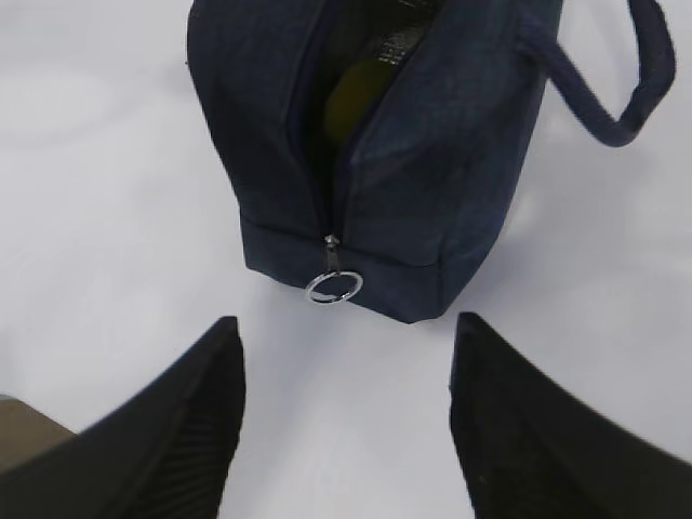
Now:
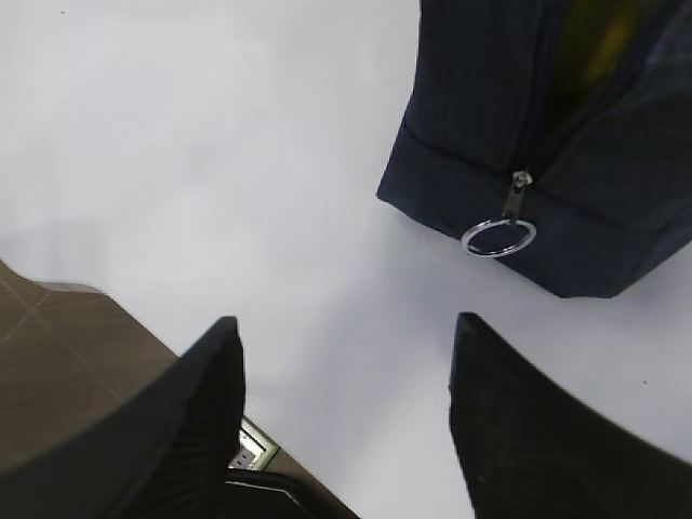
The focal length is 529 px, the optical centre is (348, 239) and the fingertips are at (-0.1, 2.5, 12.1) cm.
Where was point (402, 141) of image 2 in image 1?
[244, 225]
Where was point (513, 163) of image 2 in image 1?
[321, 231]
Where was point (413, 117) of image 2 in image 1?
[243, 208]
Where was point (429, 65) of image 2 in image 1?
[235, 172]
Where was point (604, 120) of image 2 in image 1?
[356, 196]
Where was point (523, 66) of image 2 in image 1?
[294, 166]
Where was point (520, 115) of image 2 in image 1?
[309, 198]
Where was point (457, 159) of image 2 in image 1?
[284, 233]
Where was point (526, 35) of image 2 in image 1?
[284, 146]
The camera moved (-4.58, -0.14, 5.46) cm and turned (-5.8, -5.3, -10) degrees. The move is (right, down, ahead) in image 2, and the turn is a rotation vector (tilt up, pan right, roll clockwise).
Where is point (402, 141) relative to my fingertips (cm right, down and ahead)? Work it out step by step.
In image 1: (244, 225)
Lens distortion: small
With the camera's turn undone = (244, 225) rotated by (5.8, 5.3, 10) degrees = (302, 158)
Disparity in x = 302 - 402 = -100 px
Pixels from centre = 302 - 348 = -46 px
Depth = (focal length · move right - pixels from centre · move ahead) / disparity = (529 · (-4.58) - (-46) · 5.46) / (-100) = (-2422.82 - (-251.16)) / (-100) = -2171.66 / (-100) = 21.7 cm
Right of the camera = (x - centre x) · depth / focal length = (402 - 348) · 21.7 / 529 = 2.2 cm
Down from the camera = (y - centre y) · depth / focal length = (141 - 239) · 21.7 / 529 = -4.0 cm
From the fingertips = (right, down, depth) - fingertips = (2.2, -4.0, 21.7) - (-0.1, 2.5, 12.1) = (2.3, -6.5, 9.6) cm
Between the fingers? no
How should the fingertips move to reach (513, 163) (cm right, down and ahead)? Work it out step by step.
In image 1: (321, 231)
Lens distortion: small
With the camera's turn undone = (321, 231) rotated by (5.8, 5.3, 10) degrees = (376, 177)
Disparity in x = 376 - 513 = -137 px
Pixels from centre = 376 - 348 = 28 px
Depth = (focal length · move right - pixels from centre · move ahead) / disparity = (529 · (-4.58) - 28 · 5.46) / (-137) = (-2422.82 - 152.88) / (-137) = -2575.7 / (-137) = 18.8 cm
Right of the camera = (x - centre x) · depth / focal length = (513 - 348) · 18.8 / 529 = 5.9 cm
Down from the camera = (y - centre y) · depth / focal length = (163 - 239) · 18.8 / 529 = -2.7 cm
From the fingertips = (right, down, depth) - fingertips = (5.9, -2.7, 18.8) - (-0.1, 2.5, 12.1) = (6.0, -5.2, 6.7) cm
Between the fingers? no
